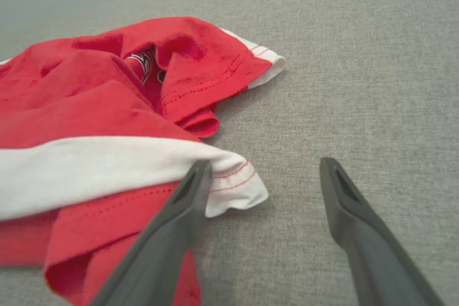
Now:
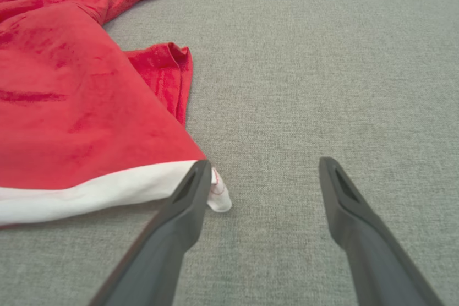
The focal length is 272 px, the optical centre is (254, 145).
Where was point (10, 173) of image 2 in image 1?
hidden
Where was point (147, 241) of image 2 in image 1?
on the gripper
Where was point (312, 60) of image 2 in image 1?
out of view
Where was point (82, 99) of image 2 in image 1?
hidden
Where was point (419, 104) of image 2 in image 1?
out of view
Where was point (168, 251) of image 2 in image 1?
on the gripper
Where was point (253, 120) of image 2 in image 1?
out of view
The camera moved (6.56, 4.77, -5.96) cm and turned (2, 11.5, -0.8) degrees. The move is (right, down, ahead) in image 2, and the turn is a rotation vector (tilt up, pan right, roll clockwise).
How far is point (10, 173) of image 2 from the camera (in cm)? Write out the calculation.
In image 1: hidden, so can't triangulate
Depth ≈ 15.0 cm
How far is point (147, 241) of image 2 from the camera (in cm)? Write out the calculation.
In image 1: it moves with the camera, so can't triangulate
Depth ≈ 6.9 cm
